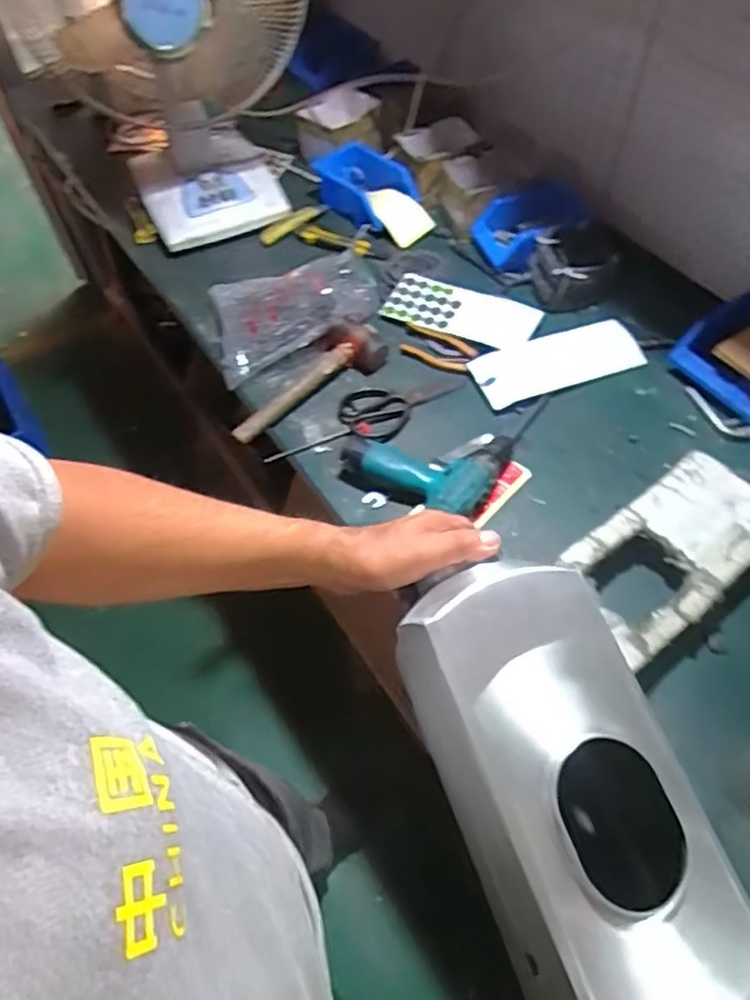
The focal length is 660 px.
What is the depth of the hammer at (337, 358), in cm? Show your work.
Edge pixels: (231, 433), (386, 345)
Physical size across the view ≈ 27.0 cm
Apparent size = √((386 - 231)² + (433 - 345)²) = 178 px
Distance = focal length × physical size / apparent size = 660 × 27.0 / 178 = 100.1 cm
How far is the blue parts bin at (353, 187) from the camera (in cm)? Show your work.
Edge pixels: (340, 147), (418, 201)
Physical size across the view ≈ 17.8 cm
Apparent size = √((418 - 340)² + (201 - 147)²) = 95 px
Distance = focal length × physical size / apparent size = 660 × 17.8 / 95 = 123.7 cm
